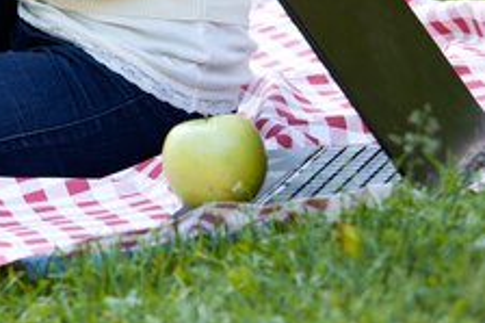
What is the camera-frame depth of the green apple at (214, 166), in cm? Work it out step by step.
Edges: (161, 161), (267, 161)
Physical size across the line of sight ~ 15.5 cm
Size in pixels = 267 - 161 = 106 px
Focal length ~ 3530 px
Distance = focal length * physical size / size in pixels = 3530 * 15.5 / 106 = 516.2 cm
